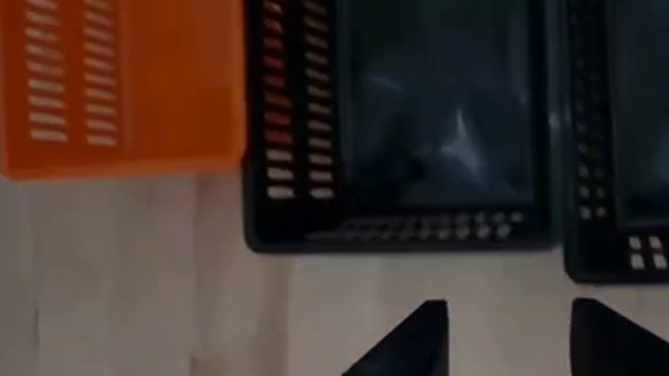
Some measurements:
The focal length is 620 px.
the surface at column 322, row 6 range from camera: 0.26 m
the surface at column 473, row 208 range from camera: 0.24 m
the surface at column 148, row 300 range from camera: 0.31 m
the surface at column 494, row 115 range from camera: 0.24 m
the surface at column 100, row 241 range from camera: 0.33 m
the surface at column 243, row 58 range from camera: 0.22 m
